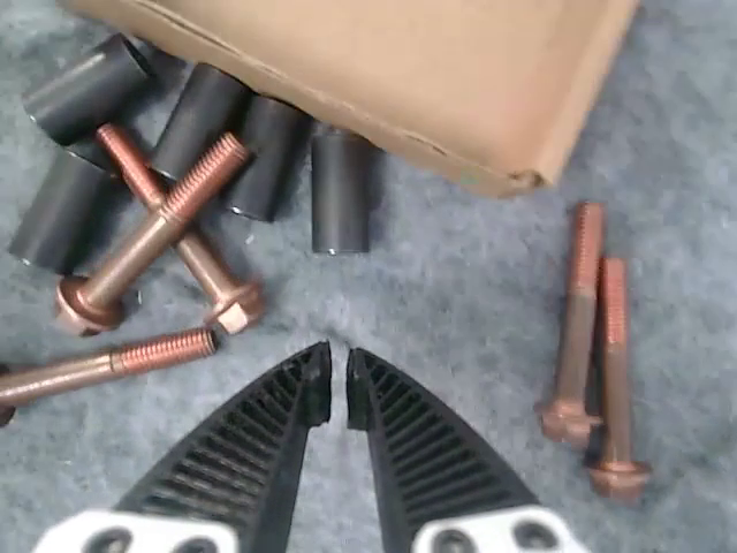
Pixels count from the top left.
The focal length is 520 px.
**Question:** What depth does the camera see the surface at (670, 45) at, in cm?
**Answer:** 17.5 centimetres

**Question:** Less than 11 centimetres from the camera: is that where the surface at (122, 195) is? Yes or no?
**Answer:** no

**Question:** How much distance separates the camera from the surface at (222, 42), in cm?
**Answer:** 13.5 centimetres

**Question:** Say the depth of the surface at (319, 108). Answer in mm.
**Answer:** 152 millimetres

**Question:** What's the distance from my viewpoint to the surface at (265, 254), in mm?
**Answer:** 175 millimetres

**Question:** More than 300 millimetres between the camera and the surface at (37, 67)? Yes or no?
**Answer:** no

